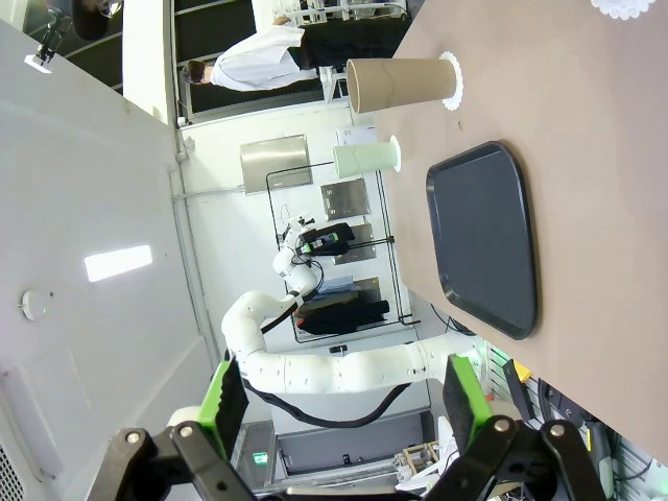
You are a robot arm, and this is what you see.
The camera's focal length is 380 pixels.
How far is pixel (x=190, y=225) from me, looking through this camera, in cm? A rough figure will do. Don't use digits.
=> four hundred twenty centimetres
Pixel (x=71, y=163) or pixel (x=42, y=390): which one is farther away from the camera?
=> pixel (x=71, y=163)
Given pixel (x=85, y=428) and pixel (x=388, y=25), return the one closer to the camera.
=> pixel (x=85, y=428)
Distance of pixel (x=401, y=367) from the lens, in cm? A rough figure will do. Don't use digits.
=> ninety-five centimetres
How much distance separates the camera from pixel (x=252, y=68), in cm? A rough figure will do. Don't use digits.
=> two hundred ten centimetres
Estimate the true distance between pixel (x=190, y=225) and pixel (x=252, y=68). [cm] A rough figure will do. Don't use digits.
=> two hundred fifty-five centimetres
How far is pixel (x=42, y=390) located from pixel (x=71, y=163), in cm? A rough figure will do. Don't use digits.
=> one hundred forty-nine centimetres
